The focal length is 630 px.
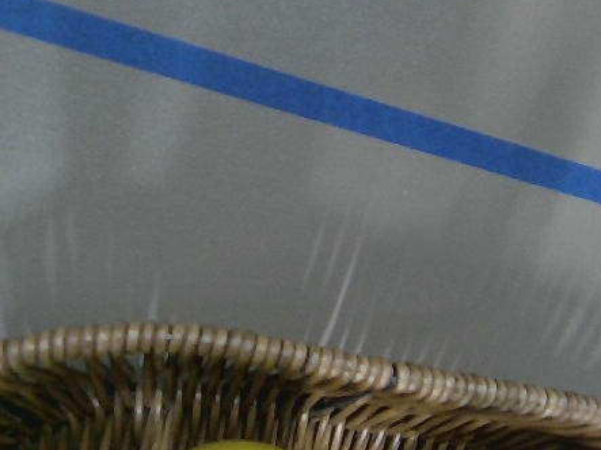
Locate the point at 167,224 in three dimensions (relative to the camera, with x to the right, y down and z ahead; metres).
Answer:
(-0.038, 0.000, 0.175)

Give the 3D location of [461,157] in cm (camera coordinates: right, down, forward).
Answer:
(4.8, -2.0, 19.0)

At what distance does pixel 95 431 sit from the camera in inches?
6.99

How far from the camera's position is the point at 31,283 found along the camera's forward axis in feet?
0.560

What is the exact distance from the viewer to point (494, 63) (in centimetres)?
18.4

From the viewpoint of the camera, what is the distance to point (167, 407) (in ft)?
0.588

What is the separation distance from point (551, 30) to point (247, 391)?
13.5cm

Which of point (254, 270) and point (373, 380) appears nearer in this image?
point (373, 380)

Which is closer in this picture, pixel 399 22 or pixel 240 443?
pixel 240 443

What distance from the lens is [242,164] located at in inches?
6.90

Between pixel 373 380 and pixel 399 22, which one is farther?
pixel 399 22

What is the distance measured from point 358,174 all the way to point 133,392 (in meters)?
0.091

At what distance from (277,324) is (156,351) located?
0.059m

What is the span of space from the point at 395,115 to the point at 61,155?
0.093 m

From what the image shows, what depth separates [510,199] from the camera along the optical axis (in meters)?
0.197

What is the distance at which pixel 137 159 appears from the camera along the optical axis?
16.8cm

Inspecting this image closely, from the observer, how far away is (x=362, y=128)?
0.592ft

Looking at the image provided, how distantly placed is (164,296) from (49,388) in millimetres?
41

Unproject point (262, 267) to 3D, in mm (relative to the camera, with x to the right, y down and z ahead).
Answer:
(-11, 13, 185)

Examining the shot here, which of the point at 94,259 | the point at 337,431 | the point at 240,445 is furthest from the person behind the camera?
the point at 337,431

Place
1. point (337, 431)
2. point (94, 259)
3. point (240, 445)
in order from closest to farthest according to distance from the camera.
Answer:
point (240, 445) → point (94, 259) → point (337, 431)

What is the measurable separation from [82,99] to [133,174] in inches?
0.92

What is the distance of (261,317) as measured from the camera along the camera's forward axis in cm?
18.9
